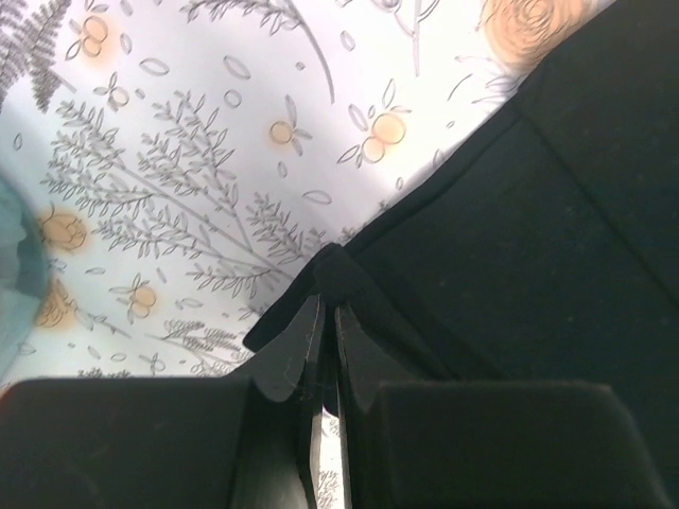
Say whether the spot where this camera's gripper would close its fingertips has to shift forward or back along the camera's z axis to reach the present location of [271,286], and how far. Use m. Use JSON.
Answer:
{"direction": "forward", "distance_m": 0.037}

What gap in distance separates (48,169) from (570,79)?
8.28 inches

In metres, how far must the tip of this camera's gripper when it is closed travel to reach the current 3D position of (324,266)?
0.03

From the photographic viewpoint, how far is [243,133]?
16.5cm

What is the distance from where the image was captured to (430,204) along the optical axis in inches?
6.71

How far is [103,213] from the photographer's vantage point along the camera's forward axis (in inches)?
7.01

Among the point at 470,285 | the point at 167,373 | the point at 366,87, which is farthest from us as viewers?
the point at 167,373

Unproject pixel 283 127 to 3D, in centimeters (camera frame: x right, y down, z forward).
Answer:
(-1.9, -5.1, 16.3)

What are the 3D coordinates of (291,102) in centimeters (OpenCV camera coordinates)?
(-1.5, -6.0, 16.0)

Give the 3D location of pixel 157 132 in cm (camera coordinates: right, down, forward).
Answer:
(-7.0, -5.1, 16.6)

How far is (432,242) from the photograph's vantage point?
175 millimetres

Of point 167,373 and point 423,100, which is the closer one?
point 423,100

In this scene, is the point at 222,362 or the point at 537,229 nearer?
the point at 537,229

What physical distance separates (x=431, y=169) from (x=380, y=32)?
54 millimetres

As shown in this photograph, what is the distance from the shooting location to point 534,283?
0.590 ft

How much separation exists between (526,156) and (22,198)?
0.690ft

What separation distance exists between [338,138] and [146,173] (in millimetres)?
81

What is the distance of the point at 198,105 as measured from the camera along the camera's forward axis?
0.16 m

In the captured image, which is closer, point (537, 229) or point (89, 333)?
point (537, 229)

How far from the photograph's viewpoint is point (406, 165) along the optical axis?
16.6 cm

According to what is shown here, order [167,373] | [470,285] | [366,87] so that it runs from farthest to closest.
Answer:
1. [167,373]
2. [470,285]
3. [366,87]

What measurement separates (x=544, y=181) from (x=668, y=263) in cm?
6.6

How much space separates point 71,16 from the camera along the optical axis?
0.504 ft

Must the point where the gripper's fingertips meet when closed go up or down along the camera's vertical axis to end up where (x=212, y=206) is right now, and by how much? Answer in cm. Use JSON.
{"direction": "up", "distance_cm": 4.0}

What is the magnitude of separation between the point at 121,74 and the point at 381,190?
4.37 inches

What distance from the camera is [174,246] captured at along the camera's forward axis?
18.2cm

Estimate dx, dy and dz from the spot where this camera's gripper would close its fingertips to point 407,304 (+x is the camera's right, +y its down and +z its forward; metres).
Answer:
(0.035, 0.002, 0.034)
